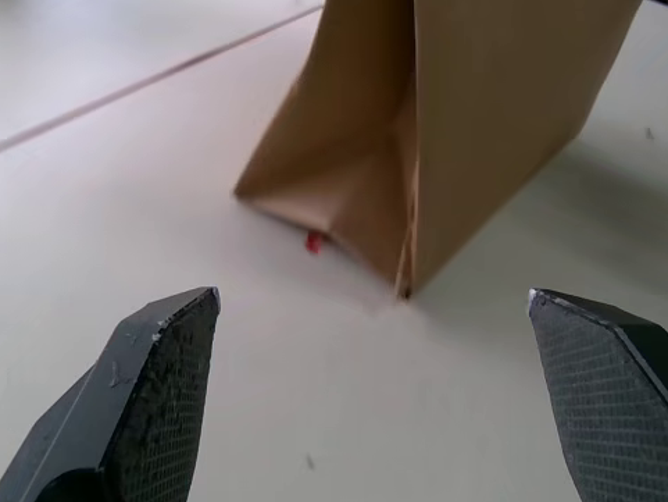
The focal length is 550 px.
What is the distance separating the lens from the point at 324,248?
9.00 inches

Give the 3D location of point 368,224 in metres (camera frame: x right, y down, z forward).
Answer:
(0.014, -0.011, 0.226)

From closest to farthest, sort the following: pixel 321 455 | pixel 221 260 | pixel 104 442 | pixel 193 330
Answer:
pixel 104 442, pixel 193 330, pixel 321 455, pixel 221 260

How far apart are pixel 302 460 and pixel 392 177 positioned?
128mm

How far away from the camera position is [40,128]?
255 millimetres

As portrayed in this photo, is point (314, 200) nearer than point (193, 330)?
No

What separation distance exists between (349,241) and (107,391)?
0.163m

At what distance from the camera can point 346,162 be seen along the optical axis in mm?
236

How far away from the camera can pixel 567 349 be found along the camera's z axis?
89mm

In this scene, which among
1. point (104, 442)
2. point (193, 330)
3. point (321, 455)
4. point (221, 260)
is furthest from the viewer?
point (221, 260)

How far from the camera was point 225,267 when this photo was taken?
21.0cm

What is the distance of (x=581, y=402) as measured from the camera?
3.29 inches

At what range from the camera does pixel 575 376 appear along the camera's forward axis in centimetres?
8.6

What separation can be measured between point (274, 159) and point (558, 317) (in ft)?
0.524

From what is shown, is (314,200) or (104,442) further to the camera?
(314,200)

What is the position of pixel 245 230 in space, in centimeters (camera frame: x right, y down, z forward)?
(-3.7, -0.9, 22.7)

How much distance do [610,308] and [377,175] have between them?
15.7cm

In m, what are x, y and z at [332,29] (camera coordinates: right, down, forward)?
(0.000, -0.071, 0.178)

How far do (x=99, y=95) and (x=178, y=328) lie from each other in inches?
9.61

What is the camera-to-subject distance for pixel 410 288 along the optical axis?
0.706 feet

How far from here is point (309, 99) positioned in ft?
0.676

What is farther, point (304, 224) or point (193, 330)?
point (304, 224)

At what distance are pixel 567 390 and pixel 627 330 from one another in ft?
0.060
